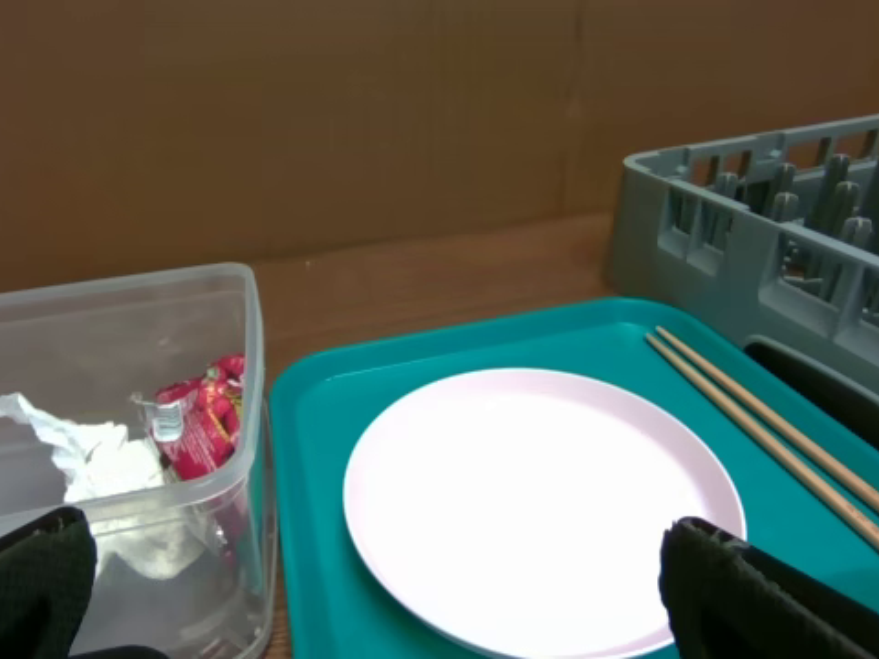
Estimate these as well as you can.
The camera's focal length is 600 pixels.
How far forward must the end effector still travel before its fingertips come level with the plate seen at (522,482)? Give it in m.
Estimated 0.173 m.
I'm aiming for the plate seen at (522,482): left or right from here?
My answer: right.
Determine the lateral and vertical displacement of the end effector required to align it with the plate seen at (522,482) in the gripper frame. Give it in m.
To line the gripper up with the plate seen at (522,482) in its own frame, it should move 0.074 m right and 0.135 m down.
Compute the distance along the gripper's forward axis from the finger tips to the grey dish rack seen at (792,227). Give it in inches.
Roughly 10.3 in.
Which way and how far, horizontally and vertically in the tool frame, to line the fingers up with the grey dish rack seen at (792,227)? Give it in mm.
Move the gripper 237 mm right and 24 mm down.
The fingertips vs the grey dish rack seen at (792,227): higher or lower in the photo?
In the photo, the fingertips appear lower than the grey dish rack seen at (792,227).
